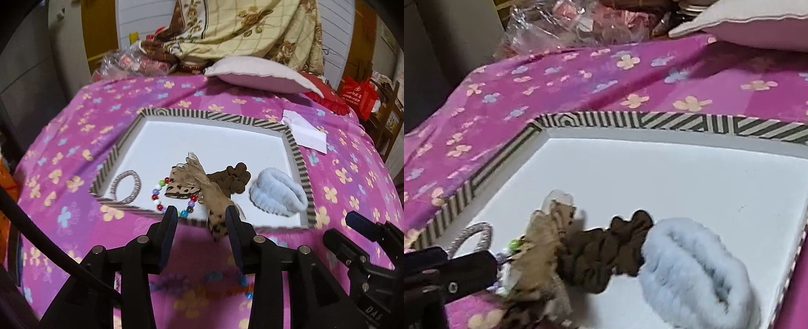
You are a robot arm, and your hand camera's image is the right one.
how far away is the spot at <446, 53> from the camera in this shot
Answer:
Around 1708mm
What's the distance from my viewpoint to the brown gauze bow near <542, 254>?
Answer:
Around 233mm
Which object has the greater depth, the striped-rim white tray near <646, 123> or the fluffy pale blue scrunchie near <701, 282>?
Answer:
The striped-rim white tray
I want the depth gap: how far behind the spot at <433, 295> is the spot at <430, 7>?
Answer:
Around 1474mm
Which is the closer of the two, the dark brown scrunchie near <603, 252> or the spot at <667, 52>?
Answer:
The dark brown scrunchie near <603, 252>
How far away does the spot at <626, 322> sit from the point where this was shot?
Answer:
Around 228mm
